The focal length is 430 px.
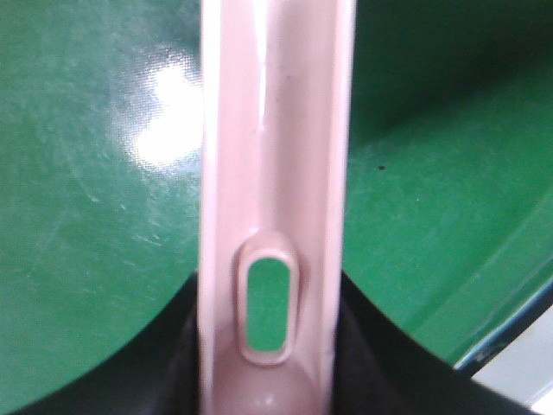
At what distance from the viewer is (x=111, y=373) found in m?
0.07

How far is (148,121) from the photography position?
0.614 ft

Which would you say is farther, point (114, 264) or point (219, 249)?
point (114, 264)

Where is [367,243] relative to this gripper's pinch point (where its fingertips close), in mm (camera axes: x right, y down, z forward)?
(50, -4, 87)

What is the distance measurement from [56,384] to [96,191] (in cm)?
15.0

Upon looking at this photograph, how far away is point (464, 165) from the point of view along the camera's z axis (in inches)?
7.27

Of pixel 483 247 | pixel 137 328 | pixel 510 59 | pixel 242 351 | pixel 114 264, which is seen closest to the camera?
pixel 242 351

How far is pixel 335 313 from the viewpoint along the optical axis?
0.308ft

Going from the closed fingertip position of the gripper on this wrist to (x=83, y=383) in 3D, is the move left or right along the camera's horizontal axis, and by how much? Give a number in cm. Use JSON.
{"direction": "left", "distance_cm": 2.8}

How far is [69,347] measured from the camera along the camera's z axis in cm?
25.7

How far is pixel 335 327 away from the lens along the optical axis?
95 mm

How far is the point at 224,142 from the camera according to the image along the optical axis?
0.10 meters

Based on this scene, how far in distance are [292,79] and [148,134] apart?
9.8cm

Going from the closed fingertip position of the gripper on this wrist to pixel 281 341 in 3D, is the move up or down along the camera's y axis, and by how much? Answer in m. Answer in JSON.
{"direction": "down", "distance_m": 0.049}

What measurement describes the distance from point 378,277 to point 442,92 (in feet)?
0.32

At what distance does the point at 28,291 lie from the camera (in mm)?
237

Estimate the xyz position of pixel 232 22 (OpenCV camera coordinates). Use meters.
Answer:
(-0.007, -0.038, 0.097)

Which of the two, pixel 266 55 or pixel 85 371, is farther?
pixel 85 371

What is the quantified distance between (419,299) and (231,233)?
0.490ft

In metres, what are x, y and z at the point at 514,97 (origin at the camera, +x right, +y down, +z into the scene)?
(0.099, -0.037, 0.170)

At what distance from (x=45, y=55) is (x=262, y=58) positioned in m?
0.11

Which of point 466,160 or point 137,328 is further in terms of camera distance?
point 137,328

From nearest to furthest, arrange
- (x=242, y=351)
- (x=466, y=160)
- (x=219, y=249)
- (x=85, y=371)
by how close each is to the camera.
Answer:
(x=242, y=351) → (x=219, y=249) → (x=466, y=160) → (x=85, y=371)

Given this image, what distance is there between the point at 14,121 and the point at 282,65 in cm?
14.0

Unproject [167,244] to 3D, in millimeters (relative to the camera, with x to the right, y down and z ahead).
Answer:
(-49, 28, 217)

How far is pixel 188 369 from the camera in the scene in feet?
0.24

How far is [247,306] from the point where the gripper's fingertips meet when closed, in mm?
90
